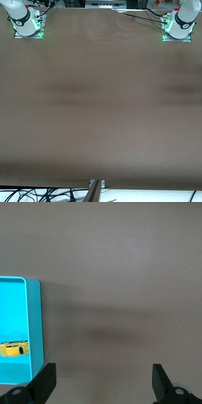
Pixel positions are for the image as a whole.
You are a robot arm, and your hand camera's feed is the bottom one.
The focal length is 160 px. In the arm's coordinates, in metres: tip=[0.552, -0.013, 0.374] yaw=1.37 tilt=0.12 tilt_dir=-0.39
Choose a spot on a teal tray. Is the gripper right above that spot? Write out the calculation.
Teal tray: at (34, 324)
Going straight down, the gripper lands at: (114, 299)
Offset right in the picture ≈ -0.242 m
Offset up in the picture ≈ -0.059 m
Picture right, in the arm's axes = (cos(yaw), sin(yaw)) = (cos(1.37), sin(1.37)) = (0.199, 0.980)
Picture up, in the arm's axes = (-sin(yaw), cos(yaw)) = (-0.980, 0.199)
Move = offset right × picture right + offset up × picture up = -0.242 × (0.199, 0.980) + (-0.059) × (-0.980, 0.199) = (0.010, -0.249) m
Goal = tip + move = (0.552, -0.013) + (0.010, -0.249) = (0.562, -0.262) m
Distance to move = √(0.010² + (-0.249)²) = 0.249 m
Lined up (within 0.02 m)? 0.249 ≥ 0.02, so no
